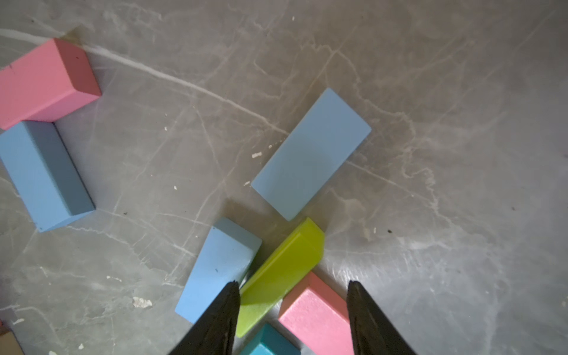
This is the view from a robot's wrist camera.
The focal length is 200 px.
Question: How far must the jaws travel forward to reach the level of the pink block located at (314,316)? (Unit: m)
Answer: 0.005

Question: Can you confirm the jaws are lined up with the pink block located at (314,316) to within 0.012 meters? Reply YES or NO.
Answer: NO

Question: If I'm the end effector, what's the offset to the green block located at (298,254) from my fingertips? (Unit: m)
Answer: 0.004 right; 0.012 up; 0.011 forward

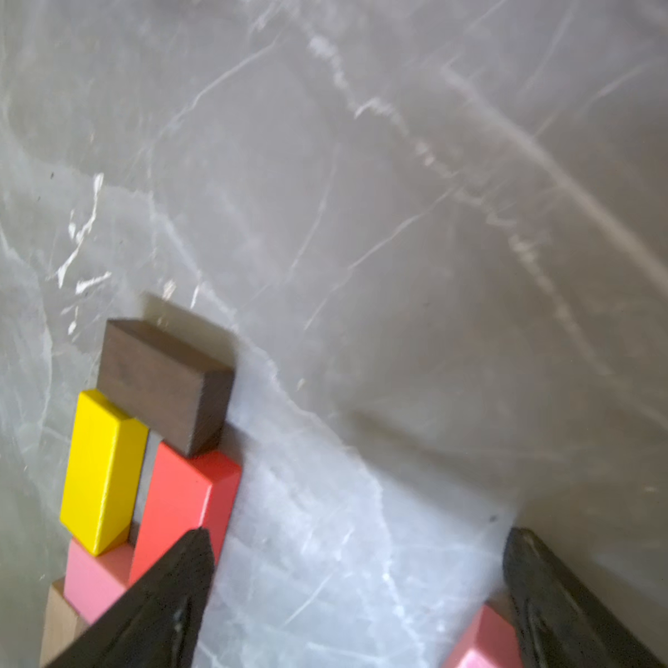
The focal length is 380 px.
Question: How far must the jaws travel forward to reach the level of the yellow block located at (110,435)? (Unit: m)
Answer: 0.055

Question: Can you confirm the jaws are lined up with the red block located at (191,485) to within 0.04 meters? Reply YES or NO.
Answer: NO

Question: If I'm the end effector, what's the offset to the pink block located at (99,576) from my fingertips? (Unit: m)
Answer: 0.106 left; 0.066 down; 0.035 forward

